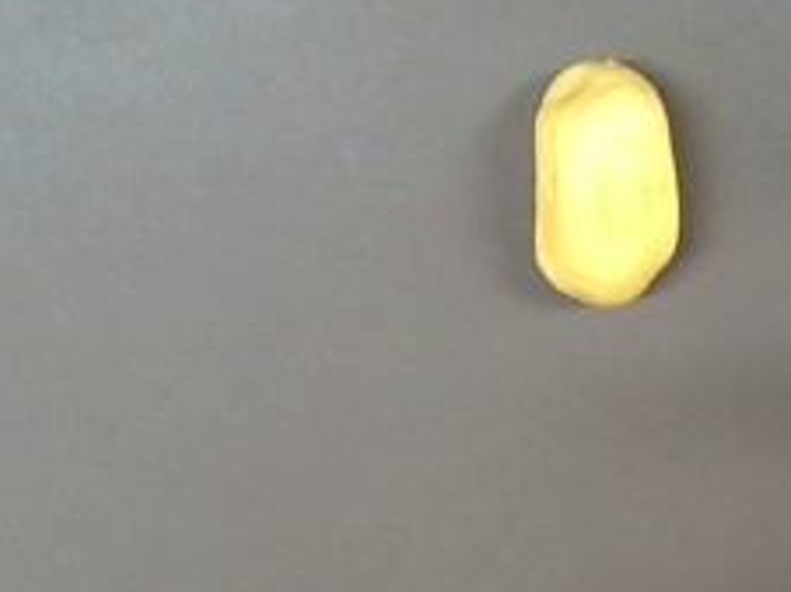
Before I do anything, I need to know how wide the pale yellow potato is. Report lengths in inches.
The true width of the pale yellow potato is 2.1 in.
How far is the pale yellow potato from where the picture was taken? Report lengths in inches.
The pale yellow potato has a depth from the camera of 20.0 in.
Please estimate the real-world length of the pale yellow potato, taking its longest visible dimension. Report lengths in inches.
The maximum extent of the pale yellow potato is roughly 3.6 in.
